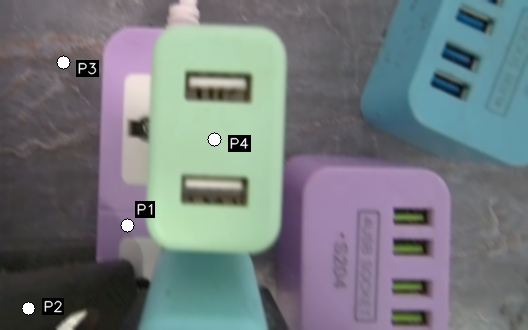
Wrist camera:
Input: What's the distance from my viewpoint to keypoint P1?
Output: Approx. 10.2 cm
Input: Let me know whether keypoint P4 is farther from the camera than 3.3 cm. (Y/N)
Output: Y
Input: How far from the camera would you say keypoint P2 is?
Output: Approx. 7.1 cm
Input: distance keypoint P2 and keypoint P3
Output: Approx. 9.0 cm
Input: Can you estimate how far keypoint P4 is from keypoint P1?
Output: Approx. 6.2 cm
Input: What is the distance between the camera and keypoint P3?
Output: Approx. 11.8 cm
